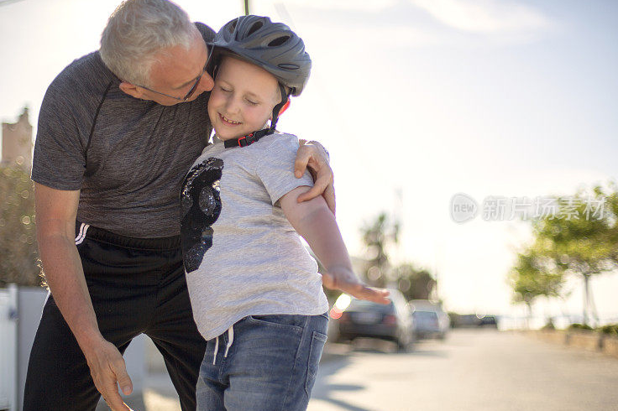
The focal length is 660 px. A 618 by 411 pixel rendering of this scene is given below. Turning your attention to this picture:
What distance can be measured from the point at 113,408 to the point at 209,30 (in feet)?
4.83

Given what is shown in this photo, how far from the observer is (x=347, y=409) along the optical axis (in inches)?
266

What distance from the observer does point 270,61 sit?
7.28 feet

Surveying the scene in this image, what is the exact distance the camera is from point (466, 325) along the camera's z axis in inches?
2664

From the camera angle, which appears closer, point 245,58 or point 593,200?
point 245,58

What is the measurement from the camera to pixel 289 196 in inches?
78.1

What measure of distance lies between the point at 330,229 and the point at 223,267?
1.29 ft

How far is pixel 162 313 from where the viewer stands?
8.24 feet

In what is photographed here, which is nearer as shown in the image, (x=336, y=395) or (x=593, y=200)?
(x=336, y=395)

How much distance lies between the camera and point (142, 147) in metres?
2.45

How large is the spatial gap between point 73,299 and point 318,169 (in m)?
0.92

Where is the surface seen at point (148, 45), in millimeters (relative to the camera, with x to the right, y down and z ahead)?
(-522, -520, 2142)

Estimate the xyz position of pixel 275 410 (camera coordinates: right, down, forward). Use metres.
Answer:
(-0.09, 0.58, 1.86)

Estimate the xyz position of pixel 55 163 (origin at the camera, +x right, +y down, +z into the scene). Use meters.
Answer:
(-0.86, -0.14, 2.23)

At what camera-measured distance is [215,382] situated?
2034 mm

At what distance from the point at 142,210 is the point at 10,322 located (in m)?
4.03

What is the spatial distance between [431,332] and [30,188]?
69.9ft

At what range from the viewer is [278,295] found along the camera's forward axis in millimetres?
1988

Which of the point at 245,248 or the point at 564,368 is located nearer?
the point at 245,248

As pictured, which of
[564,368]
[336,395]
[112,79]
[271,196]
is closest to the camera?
[271,196]

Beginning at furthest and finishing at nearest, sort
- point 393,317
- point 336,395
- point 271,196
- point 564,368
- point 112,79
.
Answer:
point 393,317 → point 564,368 → point 336,395 → point 112,79 → point 271,196

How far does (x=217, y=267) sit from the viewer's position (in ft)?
6.75

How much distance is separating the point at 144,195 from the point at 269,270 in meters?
0.72
